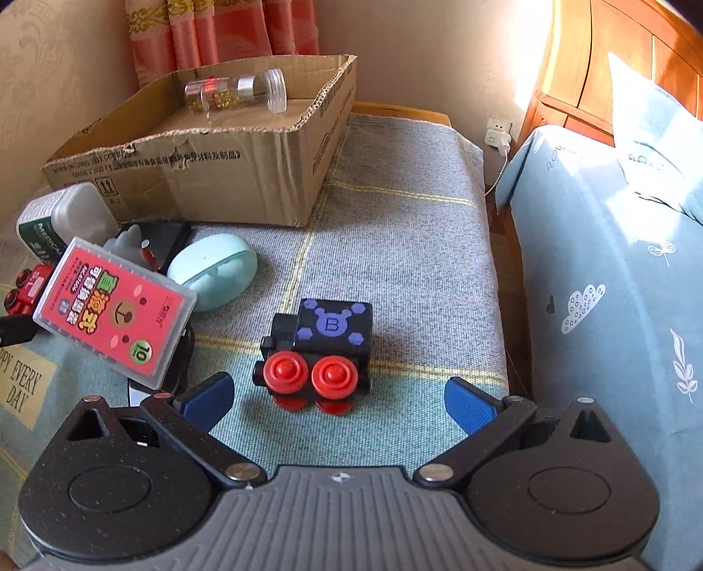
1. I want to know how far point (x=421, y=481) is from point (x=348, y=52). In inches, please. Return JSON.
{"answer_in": 42.9}
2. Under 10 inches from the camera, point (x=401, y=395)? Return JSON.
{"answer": true}
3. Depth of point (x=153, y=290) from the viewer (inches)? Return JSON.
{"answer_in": 5.8}
